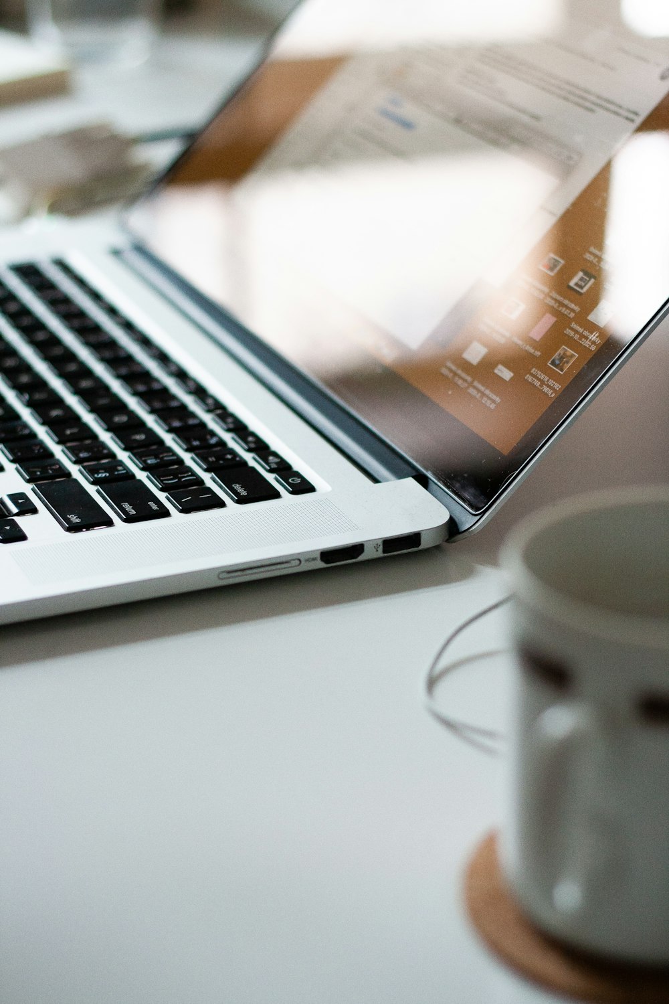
Q: What's the camera depth reading for the mug handle @ (548,804)?
A: 0.525 m.
Q: What is the maximum extent of the mug handle @ (548,804)?
A: 0.065 m.
